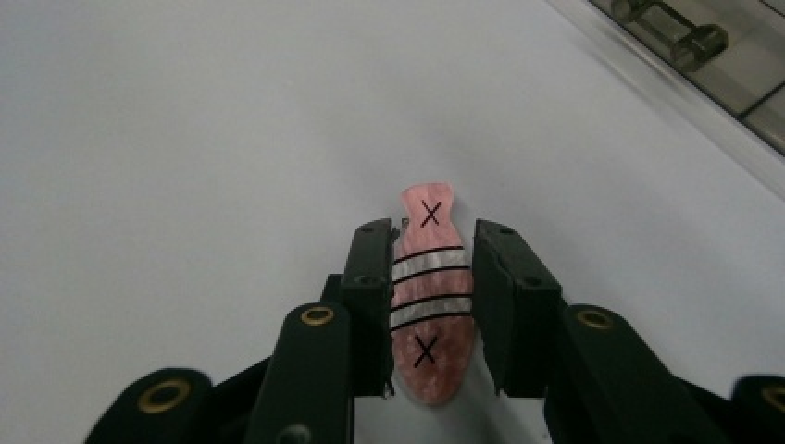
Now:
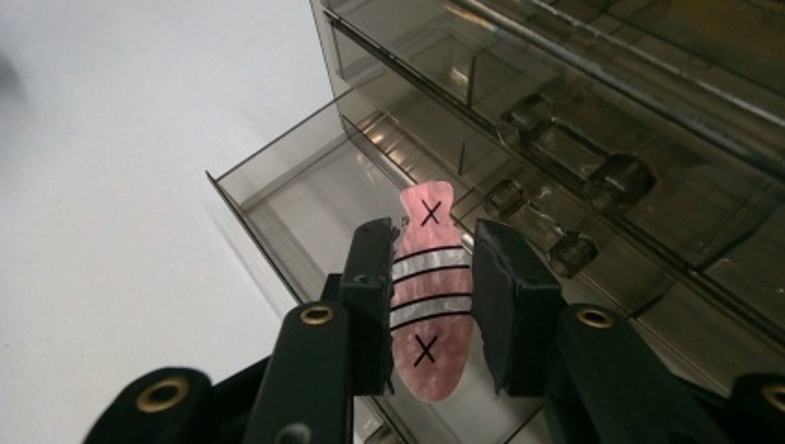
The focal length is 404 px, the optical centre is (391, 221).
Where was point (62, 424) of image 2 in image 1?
[301, 56]
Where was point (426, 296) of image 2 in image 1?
moved
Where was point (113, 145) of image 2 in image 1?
out of view
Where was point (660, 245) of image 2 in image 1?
moved
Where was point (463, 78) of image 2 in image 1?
out of view
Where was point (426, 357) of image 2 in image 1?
moved
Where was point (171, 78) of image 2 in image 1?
out of view
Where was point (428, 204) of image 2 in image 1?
moved
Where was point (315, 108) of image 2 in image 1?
out of view
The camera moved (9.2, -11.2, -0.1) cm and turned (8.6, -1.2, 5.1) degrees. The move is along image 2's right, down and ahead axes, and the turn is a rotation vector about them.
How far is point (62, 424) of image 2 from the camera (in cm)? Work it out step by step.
In image 1: (301, 56)
Lens distortion: small
With the camera's turn undone = (301, 56) rotated by (-8.6, 1.2, -5.1) degrees = (303, 131)
Shift in y = 131 - 424 = -293 px
Pixels from centre = 131 - 221 = -90 px
Depth = (focal length × move down - pixels from centre × move ahead) / shift = (404 × (-11.2) - (-90) × (-0.1)) / (-293) = (-4524.8 - 9) / (-293) = -4533.8 / (-293) = 15.5 cm
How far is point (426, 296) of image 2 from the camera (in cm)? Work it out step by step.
In image 1: it moved, so can't triangulate
Depth ≈ 8.9 cm
